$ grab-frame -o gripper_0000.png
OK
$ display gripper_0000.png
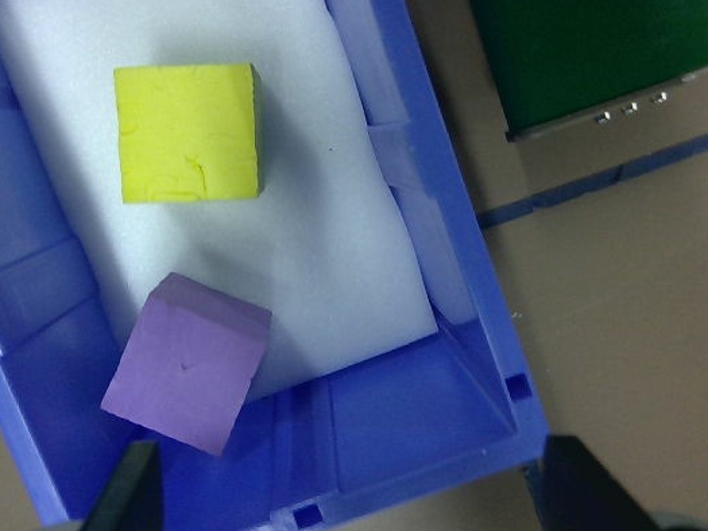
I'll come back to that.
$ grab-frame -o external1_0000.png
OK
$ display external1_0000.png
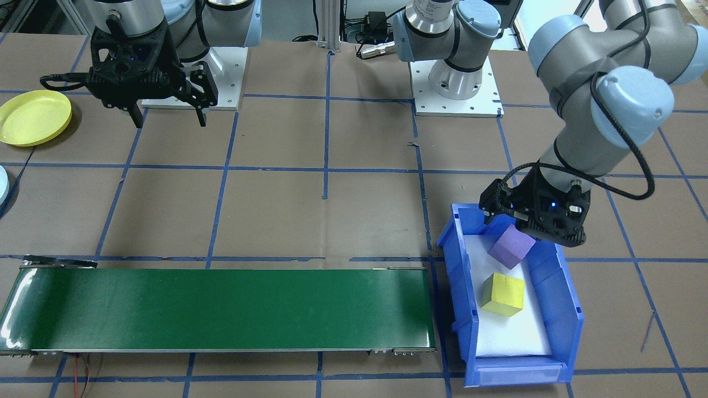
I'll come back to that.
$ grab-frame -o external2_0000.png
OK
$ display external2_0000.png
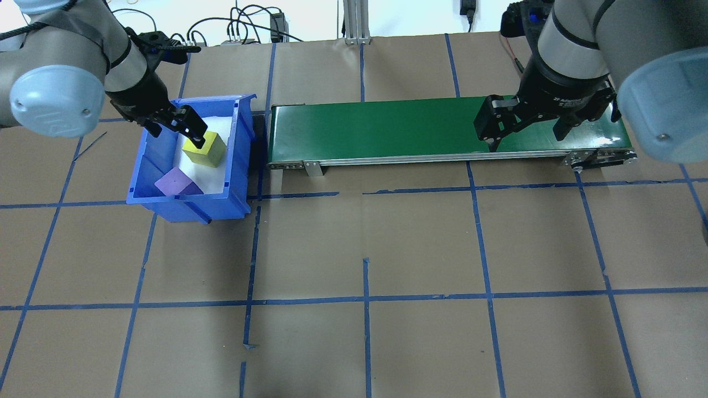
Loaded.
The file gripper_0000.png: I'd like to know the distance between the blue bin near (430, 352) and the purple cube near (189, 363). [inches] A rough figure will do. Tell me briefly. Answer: I'd say 5 inches.
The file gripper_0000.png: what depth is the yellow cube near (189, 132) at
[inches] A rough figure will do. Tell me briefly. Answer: It's 11 inches away.
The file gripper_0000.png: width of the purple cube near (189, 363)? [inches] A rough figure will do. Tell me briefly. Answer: Roughly 2 inches.
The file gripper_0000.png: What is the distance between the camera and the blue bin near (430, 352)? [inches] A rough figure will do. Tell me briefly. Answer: Depth: 13 inches.
